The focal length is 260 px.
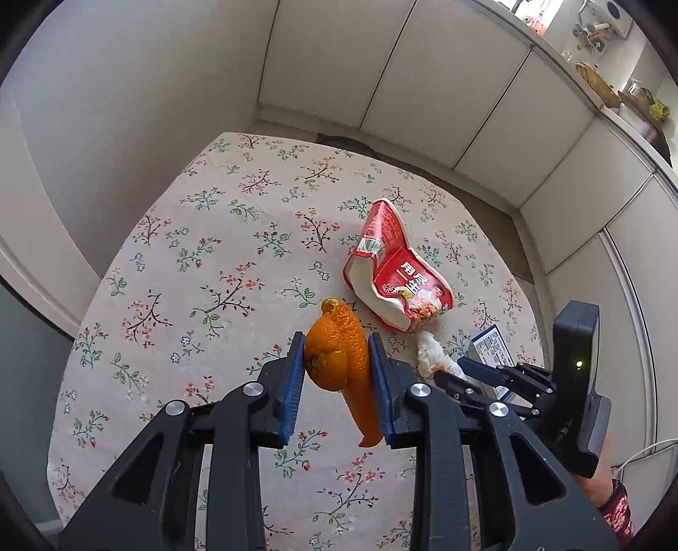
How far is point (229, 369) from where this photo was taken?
0.657 ft

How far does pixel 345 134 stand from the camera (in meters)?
0.891

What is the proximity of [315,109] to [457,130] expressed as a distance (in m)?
0.521

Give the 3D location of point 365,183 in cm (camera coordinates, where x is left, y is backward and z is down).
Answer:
(-3.7, -36.6, -13.9)

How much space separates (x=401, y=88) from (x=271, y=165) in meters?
0.655

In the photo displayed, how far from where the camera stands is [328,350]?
0.100m

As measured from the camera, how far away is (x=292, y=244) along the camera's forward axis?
279 mm

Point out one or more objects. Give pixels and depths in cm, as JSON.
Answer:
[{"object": "floral tablecloth", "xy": [212, 276], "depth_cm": 23.7}, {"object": "tissue", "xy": [430, 354], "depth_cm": 24.4}, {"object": "orange peel", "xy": [339, 365], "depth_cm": 9.9}]

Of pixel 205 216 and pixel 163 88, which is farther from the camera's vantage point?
pixel 163 88

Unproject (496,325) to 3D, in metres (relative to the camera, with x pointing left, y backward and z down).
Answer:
(-0.222, -0.317, 0.068)

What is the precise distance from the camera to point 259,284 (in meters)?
0.249

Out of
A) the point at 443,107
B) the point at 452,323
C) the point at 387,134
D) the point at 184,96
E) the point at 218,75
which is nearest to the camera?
the point at 452,323

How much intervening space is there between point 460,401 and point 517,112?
0.986 metres

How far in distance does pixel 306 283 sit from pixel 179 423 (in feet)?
0.699

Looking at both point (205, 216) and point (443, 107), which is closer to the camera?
point (205, 216)

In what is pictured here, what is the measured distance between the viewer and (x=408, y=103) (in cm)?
72.7

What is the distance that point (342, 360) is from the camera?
0.100m

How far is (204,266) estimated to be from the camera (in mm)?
238
